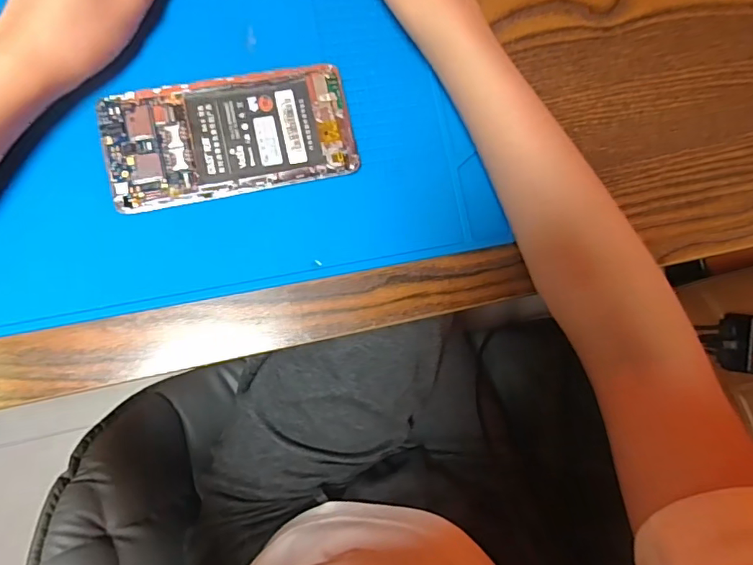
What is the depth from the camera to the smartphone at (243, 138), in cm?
29.2
